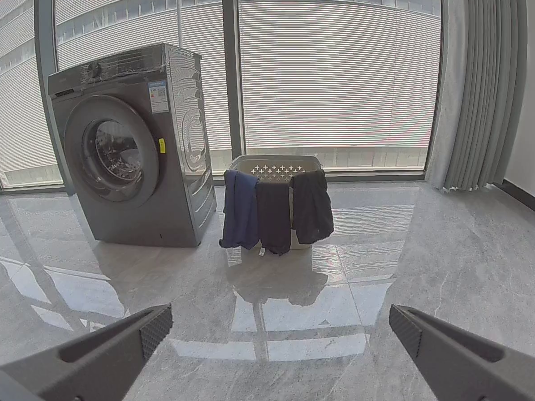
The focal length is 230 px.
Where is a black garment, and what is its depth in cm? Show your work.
Pixel: (311, 204)
Opposite edges: (305, 172), (315, 241)
Size in pixels = √((315 − 305)² + (241 − 172)²) = 70 px
Actual size ≈ 25.0 cm
Depth = focal length × actual size ÷ size in pixels = 230 × 25.0 ÷ 70 = 82.1 cm
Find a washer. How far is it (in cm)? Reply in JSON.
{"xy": [129, 113], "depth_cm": 70.0}
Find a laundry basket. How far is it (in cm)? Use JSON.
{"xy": [272, 168], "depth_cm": 107.9}
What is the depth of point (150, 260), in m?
0.921
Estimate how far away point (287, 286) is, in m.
0.800
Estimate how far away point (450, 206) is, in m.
1.249
